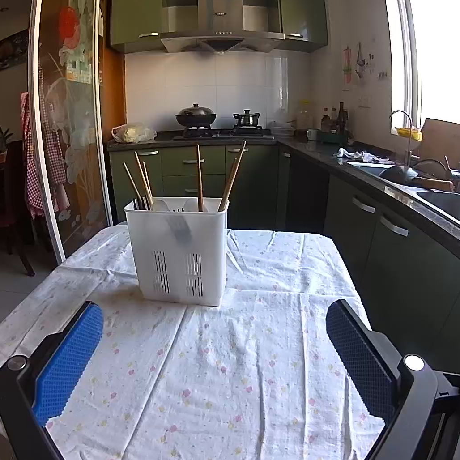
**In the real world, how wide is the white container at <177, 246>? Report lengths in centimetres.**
It measures about 14.0 cm.

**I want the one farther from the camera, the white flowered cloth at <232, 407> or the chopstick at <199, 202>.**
It's the chopstick.

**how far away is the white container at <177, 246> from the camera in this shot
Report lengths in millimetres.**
It's about 386 mm away.

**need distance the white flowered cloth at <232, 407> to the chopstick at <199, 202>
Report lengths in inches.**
Roughly 11.0 in in a straight line.

